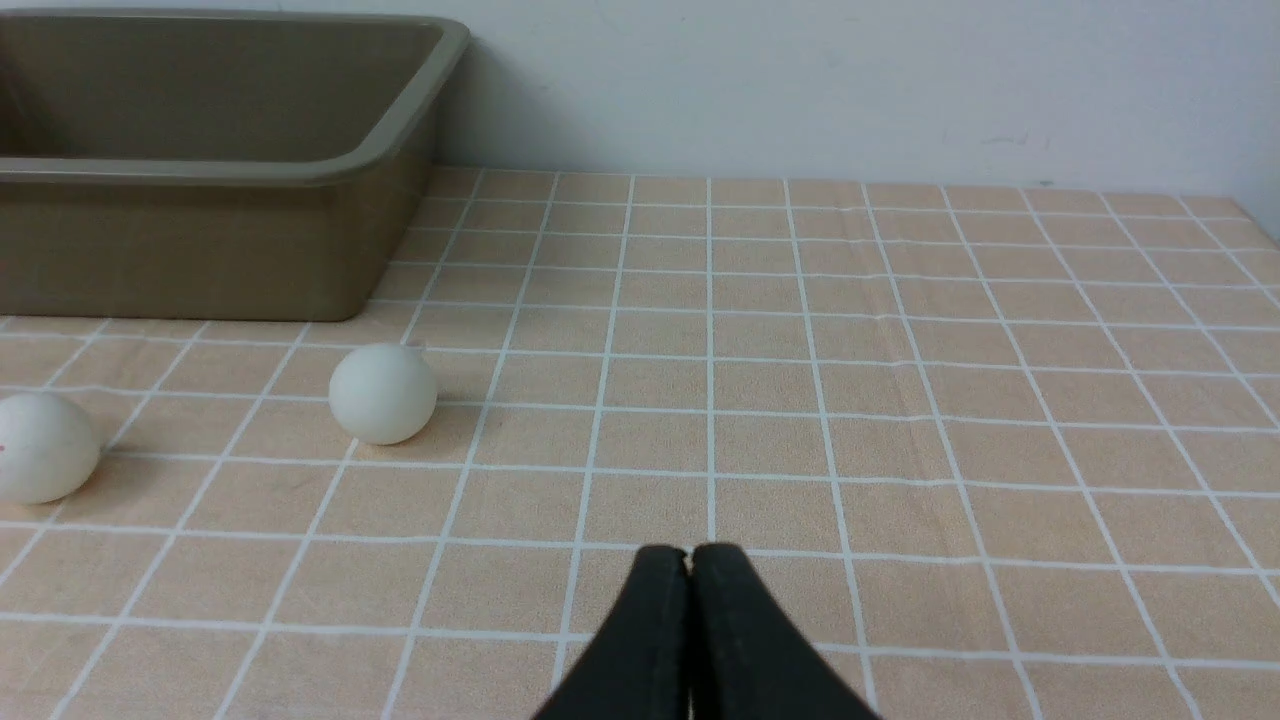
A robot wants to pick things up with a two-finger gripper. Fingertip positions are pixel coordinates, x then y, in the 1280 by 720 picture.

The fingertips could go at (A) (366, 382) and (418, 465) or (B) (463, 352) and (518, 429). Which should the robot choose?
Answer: A

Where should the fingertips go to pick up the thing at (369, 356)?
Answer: [[319, 466], [465, 386]]

